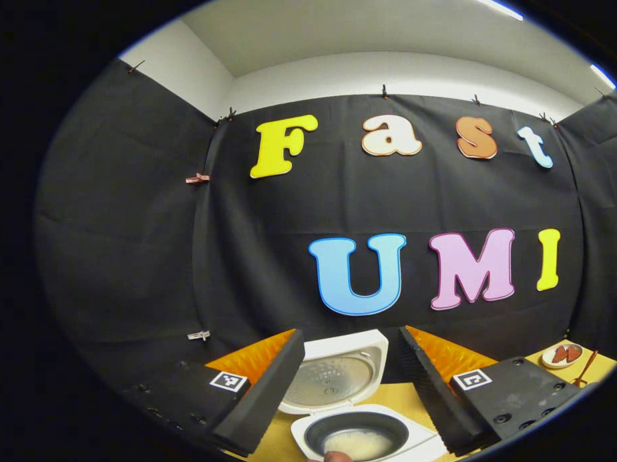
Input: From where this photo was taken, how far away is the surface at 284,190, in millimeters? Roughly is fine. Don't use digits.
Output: Eight hundred nine millimetres.
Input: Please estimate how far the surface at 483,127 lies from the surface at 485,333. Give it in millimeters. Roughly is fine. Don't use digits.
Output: Nine hundred fifty-six millimetres.
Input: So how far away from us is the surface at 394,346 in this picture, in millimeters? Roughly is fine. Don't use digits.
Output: Five hundred ninety-four millimetres.
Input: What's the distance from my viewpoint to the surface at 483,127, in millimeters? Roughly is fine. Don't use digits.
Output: Five hundred eighty-two millimetres.
